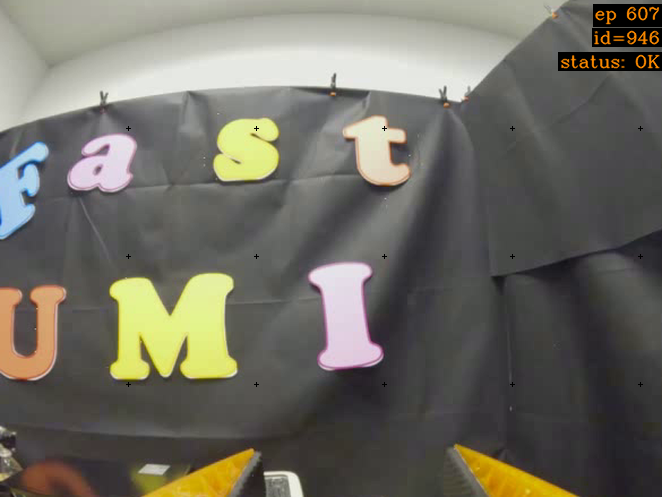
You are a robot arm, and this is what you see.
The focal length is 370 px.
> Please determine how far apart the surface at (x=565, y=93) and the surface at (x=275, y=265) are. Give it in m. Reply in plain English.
Best guess: 0.909m.
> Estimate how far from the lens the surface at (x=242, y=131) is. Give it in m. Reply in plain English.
I'd say 1.051m.
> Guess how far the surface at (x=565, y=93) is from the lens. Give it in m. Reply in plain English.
Estimated at 0.689m.
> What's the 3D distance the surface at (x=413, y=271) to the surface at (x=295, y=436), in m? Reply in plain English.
About 0.587m.
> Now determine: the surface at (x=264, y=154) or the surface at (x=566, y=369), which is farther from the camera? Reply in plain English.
That would be the surface at (x=264, y=154).
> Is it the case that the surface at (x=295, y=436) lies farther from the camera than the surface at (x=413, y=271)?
no
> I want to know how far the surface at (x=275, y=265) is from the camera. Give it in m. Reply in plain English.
Around 0.937m.
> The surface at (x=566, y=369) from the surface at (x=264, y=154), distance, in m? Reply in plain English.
Just about 1.030m.
